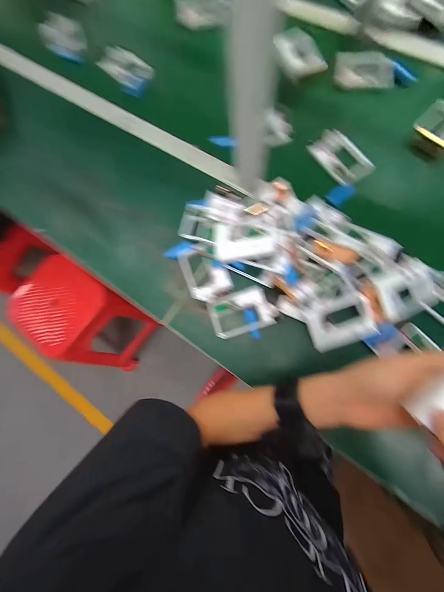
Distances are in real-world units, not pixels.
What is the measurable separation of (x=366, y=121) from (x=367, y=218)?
194mm

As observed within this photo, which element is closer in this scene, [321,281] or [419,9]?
[321,281]

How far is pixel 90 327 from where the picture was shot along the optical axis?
2.430 ft

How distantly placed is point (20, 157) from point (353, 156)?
0.75 meters

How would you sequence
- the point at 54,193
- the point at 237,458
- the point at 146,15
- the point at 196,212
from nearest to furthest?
the point at 237,458 → the point at 196,212 → the point at 54,193 → the point at 146,15

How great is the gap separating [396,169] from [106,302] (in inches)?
32.40

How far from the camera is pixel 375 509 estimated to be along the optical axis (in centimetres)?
60.6

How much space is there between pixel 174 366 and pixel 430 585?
34.03 inches

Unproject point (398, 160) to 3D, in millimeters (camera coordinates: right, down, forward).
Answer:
(361, -274, 484)

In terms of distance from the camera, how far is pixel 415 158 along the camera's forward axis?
467 millimetres

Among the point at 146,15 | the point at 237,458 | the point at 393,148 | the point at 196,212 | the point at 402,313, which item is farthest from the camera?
the point at 146,15

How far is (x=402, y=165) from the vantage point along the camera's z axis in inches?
19.00

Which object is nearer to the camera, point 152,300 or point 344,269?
point 344,269

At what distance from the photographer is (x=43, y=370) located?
113.7cm

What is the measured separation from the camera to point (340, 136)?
460 mm

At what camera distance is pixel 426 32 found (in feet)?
1.67

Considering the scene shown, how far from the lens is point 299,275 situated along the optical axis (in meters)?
0.37

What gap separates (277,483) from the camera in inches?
10.24

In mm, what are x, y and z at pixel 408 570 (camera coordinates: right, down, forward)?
(448, 659, 524)

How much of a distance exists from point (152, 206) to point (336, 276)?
1.574 ft

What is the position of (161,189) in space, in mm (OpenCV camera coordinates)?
(-155, -270, 603)

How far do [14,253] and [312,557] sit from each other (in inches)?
47.31
